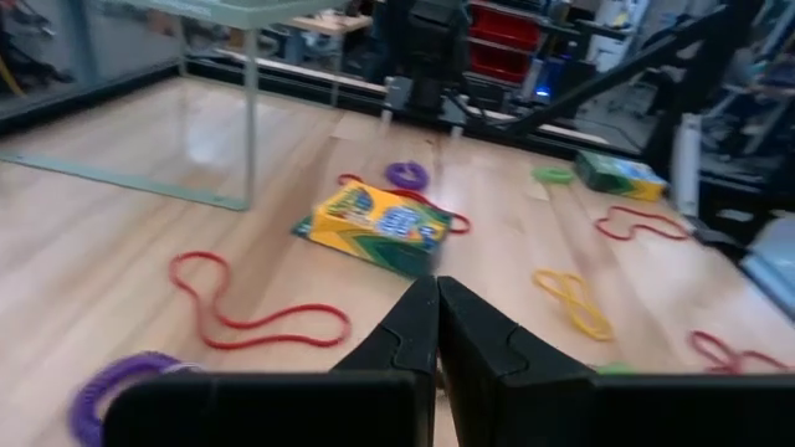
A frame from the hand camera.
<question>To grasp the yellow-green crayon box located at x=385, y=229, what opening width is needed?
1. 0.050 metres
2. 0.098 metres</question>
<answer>2</answer>
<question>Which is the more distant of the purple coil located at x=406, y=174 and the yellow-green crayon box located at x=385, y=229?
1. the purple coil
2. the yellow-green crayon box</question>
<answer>1</answer>
